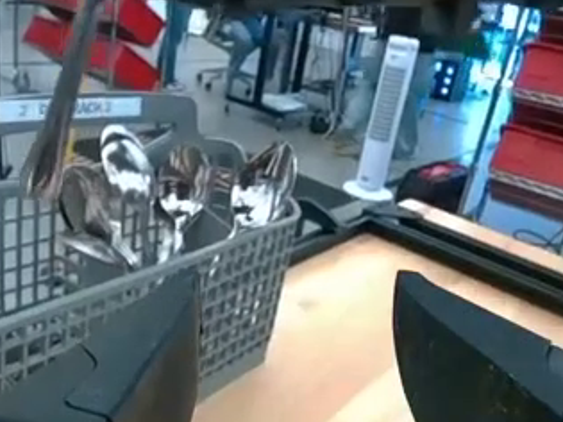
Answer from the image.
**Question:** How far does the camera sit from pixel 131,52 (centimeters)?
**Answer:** 350.2 centimeters.

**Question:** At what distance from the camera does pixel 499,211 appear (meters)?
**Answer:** 2.715 meters.

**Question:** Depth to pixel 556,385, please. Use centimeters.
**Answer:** 6.6 centimeters.

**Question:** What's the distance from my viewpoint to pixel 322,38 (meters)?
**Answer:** 4.427 meters.

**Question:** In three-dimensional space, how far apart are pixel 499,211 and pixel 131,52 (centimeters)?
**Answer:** 229.9 centimeters.

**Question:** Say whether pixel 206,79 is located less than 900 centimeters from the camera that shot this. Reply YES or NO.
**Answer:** YES.

